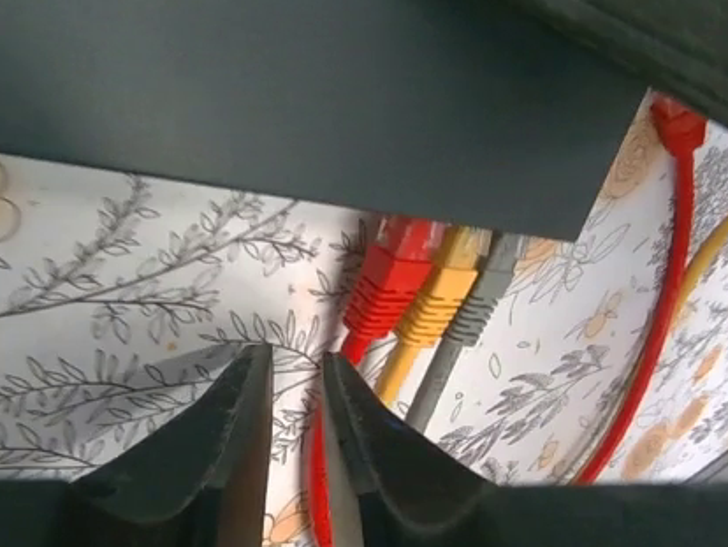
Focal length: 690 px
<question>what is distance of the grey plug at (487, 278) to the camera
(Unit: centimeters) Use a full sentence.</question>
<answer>In camera coordinates, the grey plug at (487, 278) has a depth of 17.3 centimeters.</answer>
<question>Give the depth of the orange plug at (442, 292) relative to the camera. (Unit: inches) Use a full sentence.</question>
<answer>The camera is separated from the orange plug at (442, 292) by 6.4 inches.</answer>
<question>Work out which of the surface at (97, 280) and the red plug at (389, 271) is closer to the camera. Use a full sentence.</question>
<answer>Of the surface at (97, 280) and the red plug at (389, 271), the lower depth value goes to the surface at (97, 280).</answer>
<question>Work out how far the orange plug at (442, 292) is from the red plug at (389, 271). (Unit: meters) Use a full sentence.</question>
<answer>distance from the orange plug at (442, 292) to the red plug at (389, 271) is roughly 0.018 meters</answer>
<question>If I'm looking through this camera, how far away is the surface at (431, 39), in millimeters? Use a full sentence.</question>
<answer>Along the camera's viewing axis, the surface at (431, 39) is 116 millimeters out.</answer>
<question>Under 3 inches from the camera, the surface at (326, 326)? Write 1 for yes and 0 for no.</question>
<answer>0</answer>
